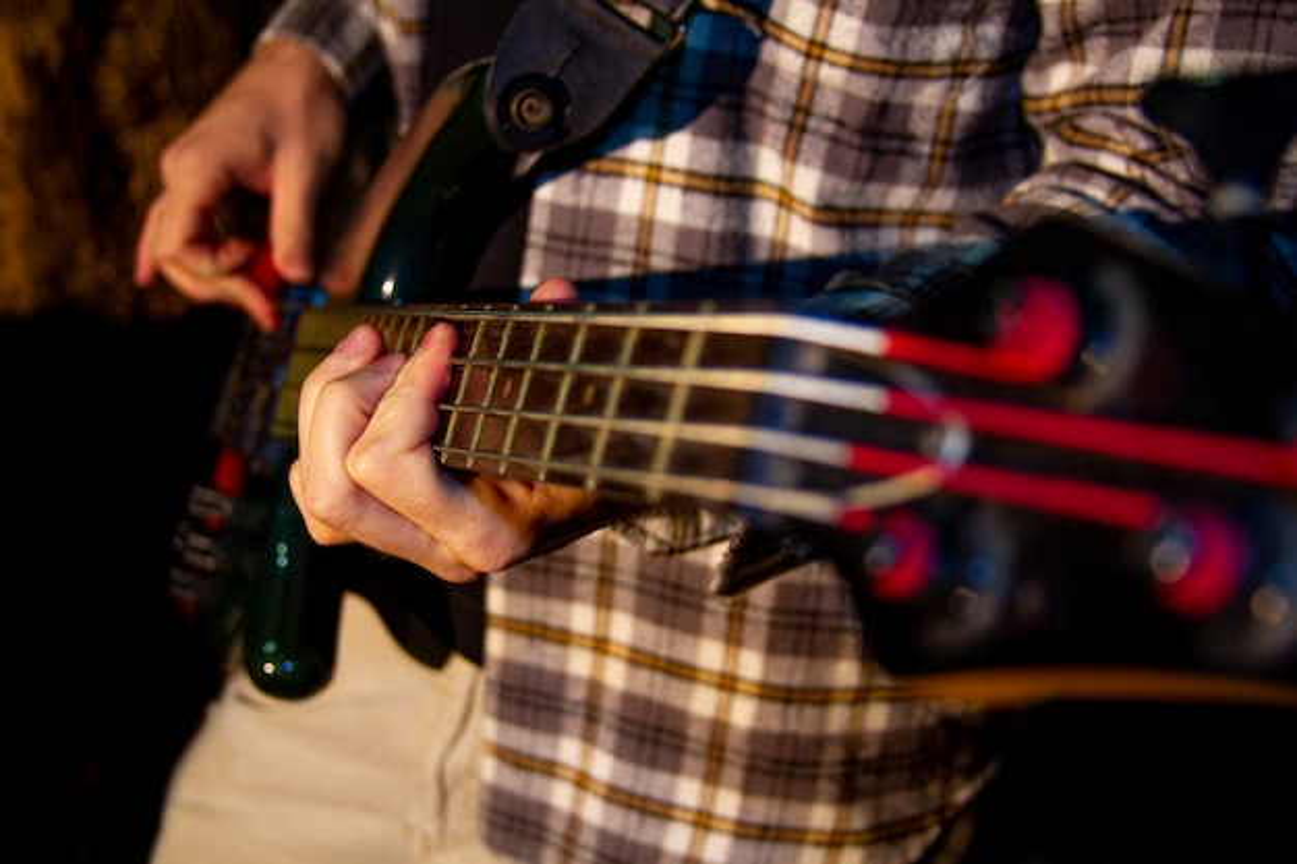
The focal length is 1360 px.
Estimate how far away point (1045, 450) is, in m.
0.480
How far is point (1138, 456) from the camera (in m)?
0.467
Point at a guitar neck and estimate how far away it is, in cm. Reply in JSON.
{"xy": [655, 405], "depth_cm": 55.6}
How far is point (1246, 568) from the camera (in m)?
0.449
